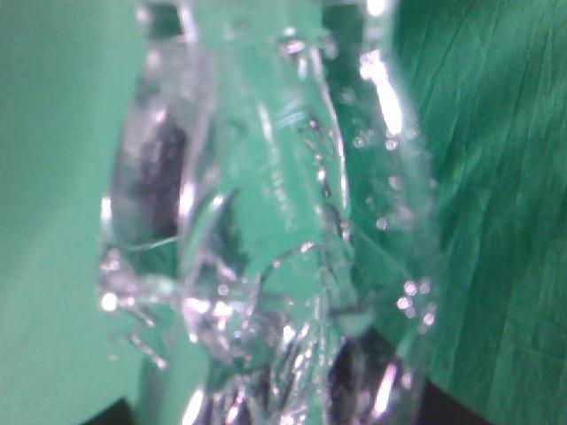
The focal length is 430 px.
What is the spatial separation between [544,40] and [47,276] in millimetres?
397

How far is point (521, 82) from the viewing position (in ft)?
1.21

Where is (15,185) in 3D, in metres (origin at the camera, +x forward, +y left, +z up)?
(0.163, 0.100, 0.004)

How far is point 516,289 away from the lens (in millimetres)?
363

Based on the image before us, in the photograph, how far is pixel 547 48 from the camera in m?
0.36

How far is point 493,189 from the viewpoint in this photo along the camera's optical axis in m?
0.37

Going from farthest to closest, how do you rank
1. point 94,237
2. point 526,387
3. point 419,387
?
point 526,387, point 94,237, point 419,387

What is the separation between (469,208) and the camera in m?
0.38

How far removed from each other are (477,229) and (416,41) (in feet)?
0.58

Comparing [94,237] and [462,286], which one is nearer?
[94,237]

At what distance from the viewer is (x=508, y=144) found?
0.37 metres

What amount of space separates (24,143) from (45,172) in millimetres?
14

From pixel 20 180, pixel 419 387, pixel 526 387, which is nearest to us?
pixel 419 387

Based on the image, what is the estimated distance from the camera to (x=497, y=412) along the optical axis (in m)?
0.36

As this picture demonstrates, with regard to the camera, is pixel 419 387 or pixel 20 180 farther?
pixel 20 180

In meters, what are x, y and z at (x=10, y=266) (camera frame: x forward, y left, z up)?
(0.167, 0.105, -0.027)

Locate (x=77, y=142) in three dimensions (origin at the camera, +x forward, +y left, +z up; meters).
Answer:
(0.183, 0.087, 0.022)

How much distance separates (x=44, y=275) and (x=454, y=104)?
0.34 m

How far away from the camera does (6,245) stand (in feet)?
0.54

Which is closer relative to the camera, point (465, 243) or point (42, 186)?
point (42, 186)

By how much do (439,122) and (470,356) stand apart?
20.3cm

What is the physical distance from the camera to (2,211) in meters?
0.16

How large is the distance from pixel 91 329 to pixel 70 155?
0.09 metres
